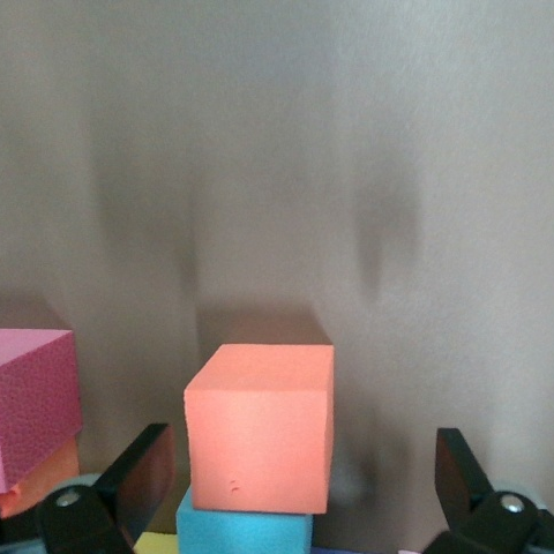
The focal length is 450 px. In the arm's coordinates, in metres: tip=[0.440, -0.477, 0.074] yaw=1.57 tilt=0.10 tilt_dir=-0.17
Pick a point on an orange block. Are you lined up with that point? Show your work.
Orange block: pixel (261, 425)
Where the gripper would land: (310, 419)
Offset right in the picture ~ -0.020 m
Offset up in the picture ~ -0.001 m
Picture right, in the arm's axes = (cos(yaw), sin(yaw)) = (cos(1.57), sin(1.57)) = (0.001, 1.000)
Picture up, in the arm's axes = (-sin(yaw), cos(yaw)) = (-1.000, 0.001)
Move = offset right * picture right + offset up * picture up = -0.020 * (0.001, 1.000) + (-0.001) * (-1.000, 0.001) = (0.001, -0.020) m
Target = tip + move = (0.440, -0.477) + (0.001, -0.020) = (0.441, -0.497) m
Distance to move = sqrt(0.001**2 + (-0.020)**2) = 0.02002 m
Lined up (within 0.02 m)? 0.02002 >= 0.02, so no
